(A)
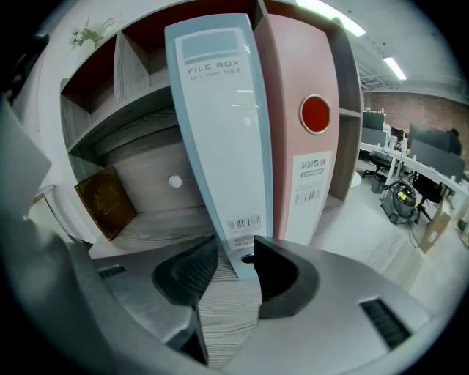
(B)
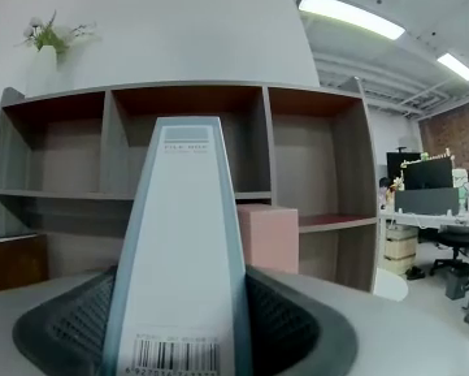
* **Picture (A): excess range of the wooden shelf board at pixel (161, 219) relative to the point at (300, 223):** 0.235 metres.
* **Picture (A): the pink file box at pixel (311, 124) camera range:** 0.065 metres.
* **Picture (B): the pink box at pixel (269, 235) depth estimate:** 0.223 metres.
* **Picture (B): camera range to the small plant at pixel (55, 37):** 0.303 metres.
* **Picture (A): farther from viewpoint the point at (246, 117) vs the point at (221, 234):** The point at (221, 234).
